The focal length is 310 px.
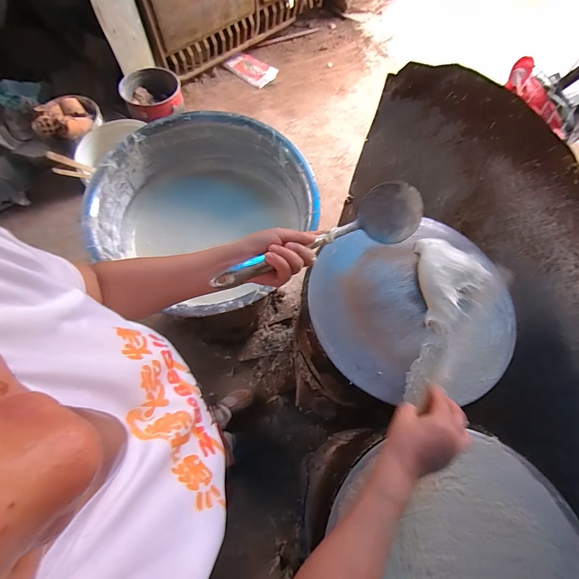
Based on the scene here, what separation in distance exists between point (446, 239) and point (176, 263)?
529 millimetres

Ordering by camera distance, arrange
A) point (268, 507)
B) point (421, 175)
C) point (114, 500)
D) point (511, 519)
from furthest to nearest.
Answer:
point (268, 507), point (421, 175), point (511, 519), point (114, 500)

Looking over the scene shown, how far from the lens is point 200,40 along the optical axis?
217.1 centimetres

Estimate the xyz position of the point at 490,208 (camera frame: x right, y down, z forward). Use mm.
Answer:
(508, -205, 791)

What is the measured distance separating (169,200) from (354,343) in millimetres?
741

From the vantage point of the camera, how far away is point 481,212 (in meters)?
0.823

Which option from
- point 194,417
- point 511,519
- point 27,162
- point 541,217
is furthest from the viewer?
point 27,162

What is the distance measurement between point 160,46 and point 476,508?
284.9 cm

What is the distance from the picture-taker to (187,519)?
24.5cm

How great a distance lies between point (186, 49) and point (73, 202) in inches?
51.50

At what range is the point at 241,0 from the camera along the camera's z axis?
1.987m

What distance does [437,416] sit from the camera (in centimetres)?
39.4

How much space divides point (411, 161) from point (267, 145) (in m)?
0.418

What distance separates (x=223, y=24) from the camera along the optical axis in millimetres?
2099

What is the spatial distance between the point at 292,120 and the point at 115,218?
5.220ft

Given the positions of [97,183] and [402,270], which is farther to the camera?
[97,183]

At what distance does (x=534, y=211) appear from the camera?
67.5cm

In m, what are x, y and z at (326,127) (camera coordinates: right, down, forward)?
(0.241, -1.065, 2.054)

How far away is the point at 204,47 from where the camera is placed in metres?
2.259

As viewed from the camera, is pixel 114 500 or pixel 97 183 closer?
pixel 114 500

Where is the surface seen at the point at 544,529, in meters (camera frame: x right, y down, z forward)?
(0.360, 0.338, 0.442)

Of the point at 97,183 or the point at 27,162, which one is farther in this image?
the point at 27,162

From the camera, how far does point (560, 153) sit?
59.3cm
